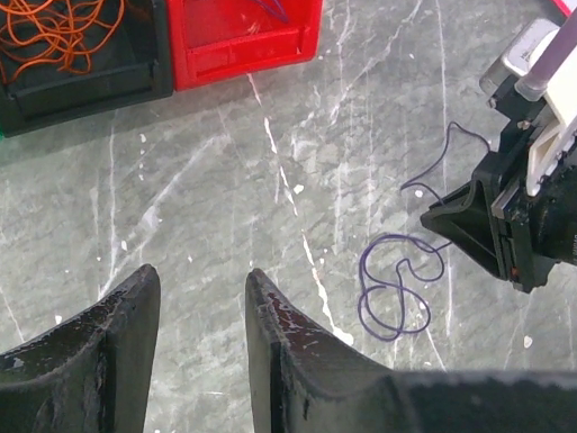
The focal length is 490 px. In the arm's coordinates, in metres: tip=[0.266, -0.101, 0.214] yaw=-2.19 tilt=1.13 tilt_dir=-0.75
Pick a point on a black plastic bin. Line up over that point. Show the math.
Black plastic bin: at (52, 97)
Where the gripper would land: (137, 303)
Offset right in the picture ≈ -0.066 m
Offset up in the picture ≈ 0.130 m
Picture right, in the arm's axes = (cos(yaw), sin(yaw)) = (cos(-2.19), sin(-2.19)) = (-0.580, -0.814)
Picture up, in the arm's axes = (-sin(yaw), cos(yaw)) = (0.814, -0.580)
Move = offset right * picture right + offset up * picture up = -0.066 * (-0.580, -0.814) + 0.130 * (0.814, -0.580) = (0.144, -0.022) m
Goal = tip + move = (0.266, -0.101) + (0.144, -0.022) = (0.410, -0.123) m
Length of the move = sqrt(0.144^2 + (-0.022)^2) = 0.146 m
Lined up before moving (within 0.02 m)? 0.146 >= 0.02, so no
